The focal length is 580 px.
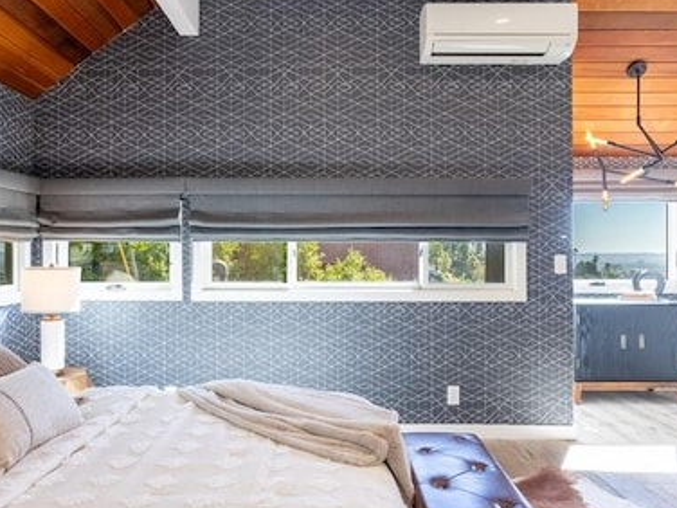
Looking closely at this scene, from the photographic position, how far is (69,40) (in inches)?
134

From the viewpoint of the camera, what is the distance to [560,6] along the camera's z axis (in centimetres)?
335

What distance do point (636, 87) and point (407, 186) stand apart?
2096 mm

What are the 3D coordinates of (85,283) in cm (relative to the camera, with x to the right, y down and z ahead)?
(-171, 20, 389)

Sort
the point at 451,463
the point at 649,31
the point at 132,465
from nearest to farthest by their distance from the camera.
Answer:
1. the point at 132,465
2. the point at 451,463
3. the point at 649,31

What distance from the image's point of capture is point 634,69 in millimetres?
4169

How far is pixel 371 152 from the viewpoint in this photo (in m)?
3.70

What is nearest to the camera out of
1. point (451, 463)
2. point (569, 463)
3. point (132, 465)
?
point (132, 465)

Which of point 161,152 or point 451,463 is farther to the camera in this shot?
point 161,152

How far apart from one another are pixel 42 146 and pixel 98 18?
3.02 ft

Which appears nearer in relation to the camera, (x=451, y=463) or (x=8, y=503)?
(x=8, y=503)

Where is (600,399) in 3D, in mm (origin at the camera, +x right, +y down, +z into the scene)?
(2111, 1167, 4736)

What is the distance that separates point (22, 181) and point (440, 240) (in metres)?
2.55

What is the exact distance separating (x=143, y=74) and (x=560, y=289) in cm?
301

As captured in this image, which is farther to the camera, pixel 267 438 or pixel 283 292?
pixel 283 292

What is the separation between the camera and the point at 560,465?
10.8 ft

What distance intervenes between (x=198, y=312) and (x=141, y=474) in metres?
2.03

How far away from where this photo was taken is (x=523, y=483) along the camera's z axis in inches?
119

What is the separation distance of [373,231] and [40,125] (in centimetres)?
227

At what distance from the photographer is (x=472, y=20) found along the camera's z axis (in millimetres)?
3352

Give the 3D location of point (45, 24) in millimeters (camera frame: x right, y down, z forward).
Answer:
(-1608, -1262, 3139)

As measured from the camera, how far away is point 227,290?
382 centimetres

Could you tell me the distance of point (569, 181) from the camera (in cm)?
371
